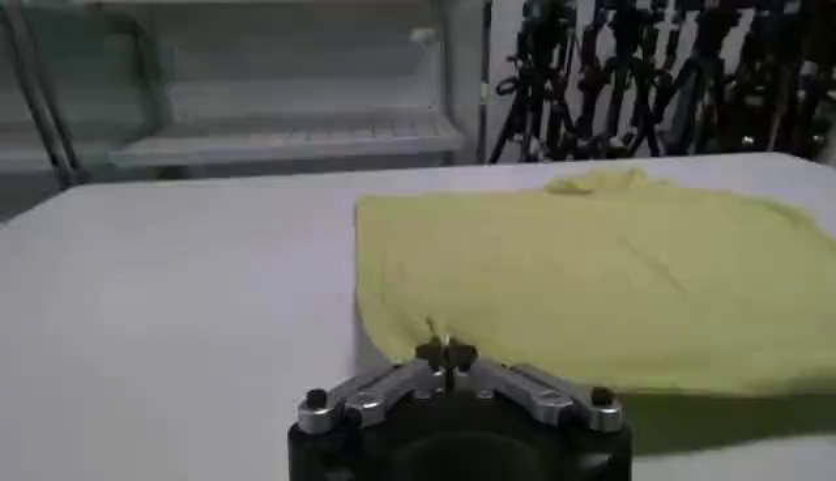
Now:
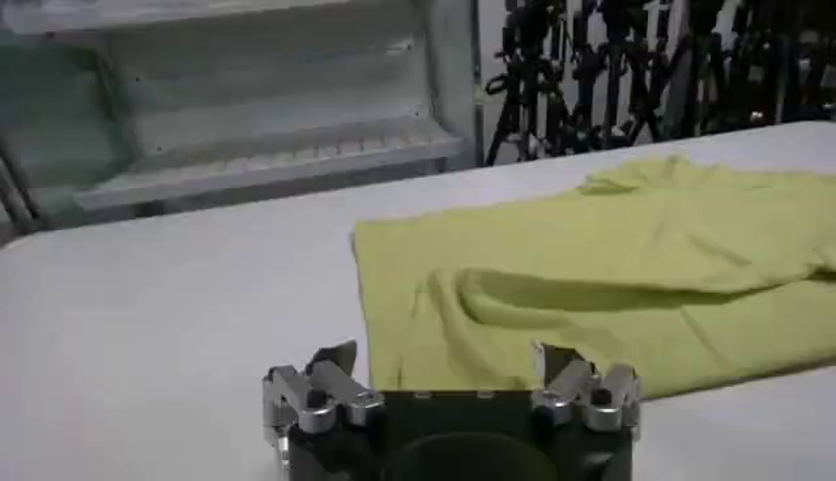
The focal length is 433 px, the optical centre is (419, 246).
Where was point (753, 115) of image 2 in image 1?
[744, 140]
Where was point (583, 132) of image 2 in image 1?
[583, 140]
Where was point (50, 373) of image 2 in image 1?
[113, 289]
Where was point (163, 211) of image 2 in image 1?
[185, 175]
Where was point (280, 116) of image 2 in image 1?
[301, 97]
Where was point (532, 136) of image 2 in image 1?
[534, 139]
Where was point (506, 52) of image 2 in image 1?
[518, 57]
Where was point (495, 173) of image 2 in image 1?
[485, 170]
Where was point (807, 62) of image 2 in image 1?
[804, 93]
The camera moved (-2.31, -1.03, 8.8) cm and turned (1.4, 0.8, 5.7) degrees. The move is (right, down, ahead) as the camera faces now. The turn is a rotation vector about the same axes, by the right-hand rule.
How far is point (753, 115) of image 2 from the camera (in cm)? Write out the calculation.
Match in image 1: (744, 140)
Lens distortion: small
Without the rotation = (744, 140) rotated by (-1.4, -0.8, -5.7) degrees = (721, 121)
Disparity in x = 721 - 753 = -32 px
Pixels from centre = 721 - 419 = 302 px
Depth = (focal length * move right - pixels from centre * move ahead) / disparity = (433 * (-2.31) - 302 * 8.8) / (-32) = (-1000.23 - 2657.6) / (-32) = -3657.83 / (-32) = 114.3 cm
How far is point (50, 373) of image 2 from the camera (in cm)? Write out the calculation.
Match in image 1: (113, 289)
Lens distortion: small
Without the rotation = (113, 289) rotated by (-1.4, -0.8, -5.7) degrees = (109, 331)
Disparity in x = 109 - 50 = 59 px
Pixels from centre = 109 - 419 = -310 px
Depth = (focal length * move right - pixels from centre * move ahead) / disparity = (433 * (-2.31) - (-310) * 8.8) / 59 = (-1000.23 - (-2728)) / 59 = 1727.77 / 59 = 29.3 cm
